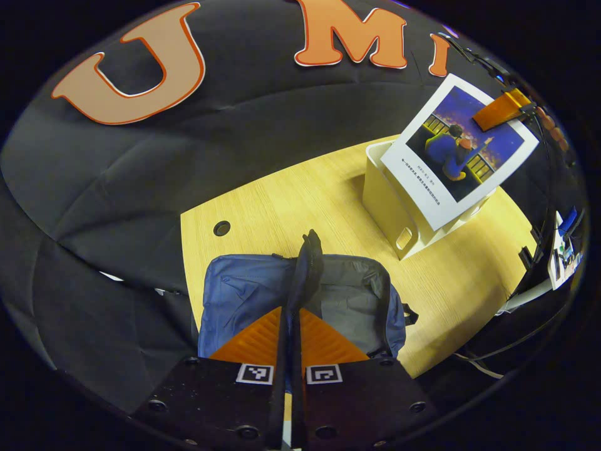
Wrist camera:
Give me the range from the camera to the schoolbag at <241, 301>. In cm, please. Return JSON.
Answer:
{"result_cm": 31.9}
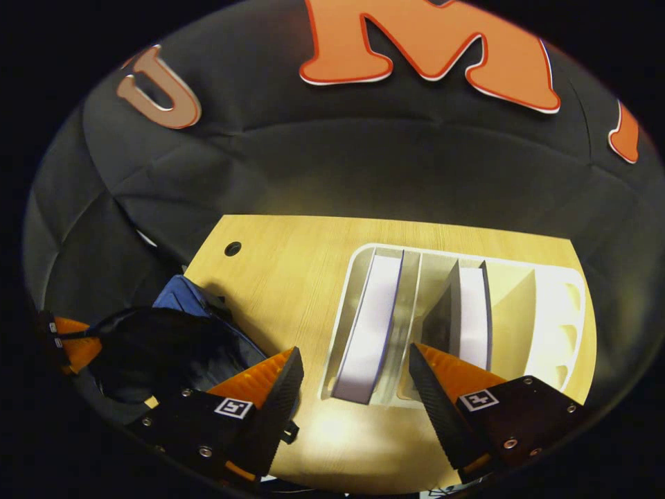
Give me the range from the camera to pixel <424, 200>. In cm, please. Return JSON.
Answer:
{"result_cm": 43.0}
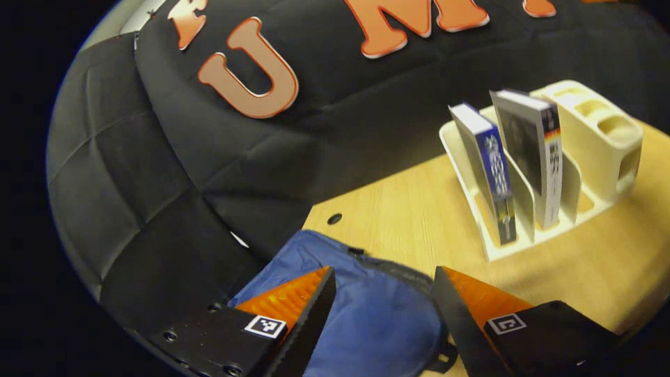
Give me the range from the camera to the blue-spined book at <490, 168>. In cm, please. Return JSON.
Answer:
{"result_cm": 23.9}
